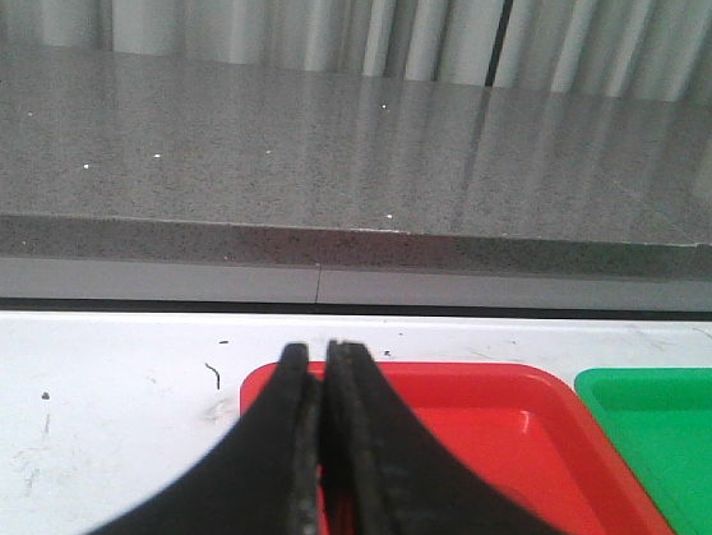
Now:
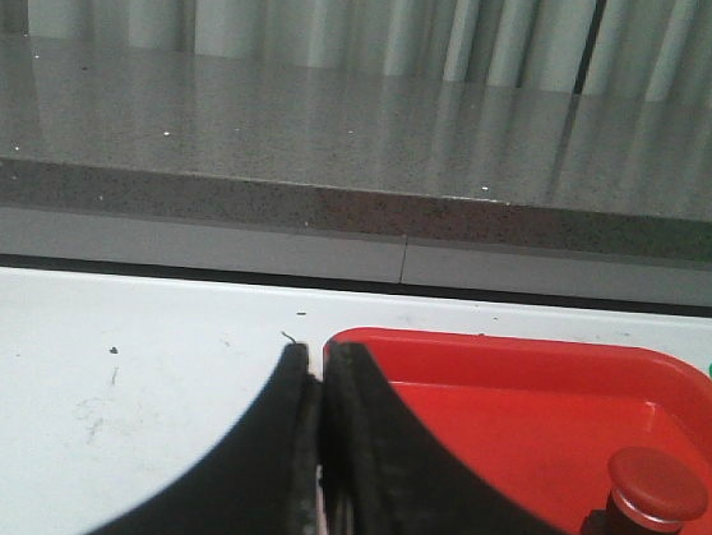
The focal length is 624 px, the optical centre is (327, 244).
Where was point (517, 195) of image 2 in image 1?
[417, 223]
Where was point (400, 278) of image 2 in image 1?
[315, 299]
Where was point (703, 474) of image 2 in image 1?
[562, 478]
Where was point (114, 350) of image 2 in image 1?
[45, 396]
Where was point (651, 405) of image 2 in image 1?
[526, 414]
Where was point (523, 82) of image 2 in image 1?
[439, 75]
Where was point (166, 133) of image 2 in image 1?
[86, 166]
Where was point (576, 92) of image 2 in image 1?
[487, 85]
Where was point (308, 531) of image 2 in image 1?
on the gripper
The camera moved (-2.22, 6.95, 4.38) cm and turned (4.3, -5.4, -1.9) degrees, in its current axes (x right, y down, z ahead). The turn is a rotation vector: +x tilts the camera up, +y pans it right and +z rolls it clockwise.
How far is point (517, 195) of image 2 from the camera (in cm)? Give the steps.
Match in image 1: (417, 223)
Lens distortion: small
Corrected for the turn = (417, 223) rotated by (-4.3, 5.4, 1.9) degrees = (478, 274)
Disparity in y = 274 - 195 = 79 px
Pixels from centre = 274 - 244 = 30 px
Depth = (focal length * move down - pixels from centre * move ahead) / disparity = (624 * 6.95 - 30 * 4.38) / 79 = (4336.8 - 131.4) / 79 = 4205.4 / 79 = 53.2 cm
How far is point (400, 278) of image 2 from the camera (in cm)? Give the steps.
Match in image 1: (315, 299)
Lens distortion: small
Corrected for the turn = (315, 299) rotated by (-4.3, 5.4, 1.9) degrees = (371, 347)
Disparity in y = 347 - 278 = 69 px
Pixels from centre = 347 - 244 = 103 px
Depth = (focal length * move down - pixels from centre * move ahead) / disparity = (624 * 6.95 - 103 * 4.38) / 69 = (4336.8 - 451.14) / 69 = 3885.66 / 69 = 56.3 cm
